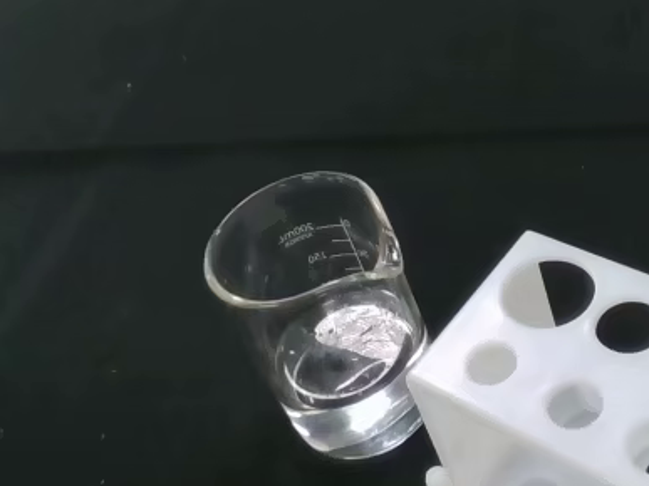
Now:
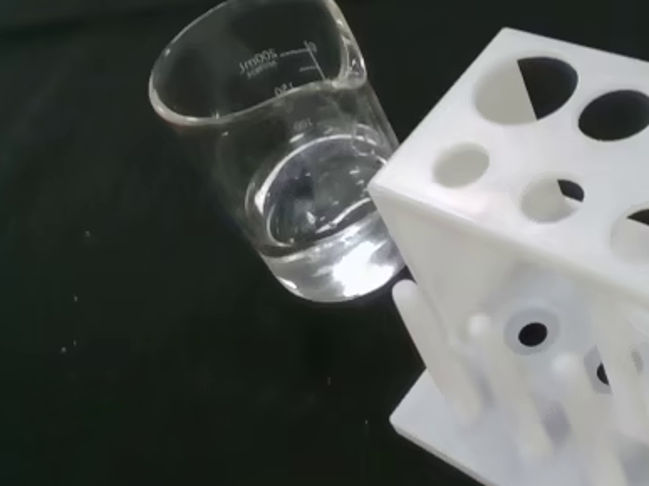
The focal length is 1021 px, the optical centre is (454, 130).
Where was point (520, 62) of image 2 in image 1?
[541, 265]
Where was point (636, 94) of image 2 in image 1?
[647, 307]
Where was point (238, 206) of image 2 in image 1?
[273, 372]
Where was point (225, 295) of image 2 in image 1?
[246, 445]
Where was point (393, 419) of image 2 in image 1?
out of view
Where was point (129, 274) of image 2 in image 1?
[153, 417]
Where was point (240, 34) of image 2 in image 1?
[283, 208]
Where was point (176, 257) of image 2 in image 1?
[199, 403]
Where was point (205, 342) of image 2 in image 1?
out of view
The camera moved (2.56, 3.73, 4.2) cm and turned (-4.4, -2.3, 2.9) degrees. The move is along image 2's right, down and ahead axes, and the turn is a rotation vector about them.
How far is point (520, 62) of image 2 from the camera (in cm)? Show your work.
In image 1: (541, 265)
Lens distortion: small
Without the rotation = (541, 265) rotated by (4.4, 2.3, -2.9) degrees = (586, 181)
Disparity in y = 181 - 62 = 119 px
Pixels from centre = 181 - 130 = 51 px
Depth = (focal length · move down - pixels from centre · move ahead) / disparity = (1021 · 3.73 - 51 · 4.2) / 119 = (3808.33 - 214.2) / 119 = 3594.13 / 119 = 30.2 cm
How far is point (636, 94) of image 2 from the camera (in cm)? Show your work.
In image 1: (647, 307)
Lens distortion: small
Without the rotation = (647, 307) rotated by (4.4, 2.3, -2.9) degrees = (694, 217)
Disparity in y = 217 - 94 = 123 px
Pixels from centre = 217 - 130 = 87 px
Depth = (focal length · move down - pixels from centre · move ahead) / disparity = (1021 · 3.73 - 87 · 4.2) / 123 = (3808.33 - 365.4) / 123 = 3442.93 / 123 = 28.0 cm
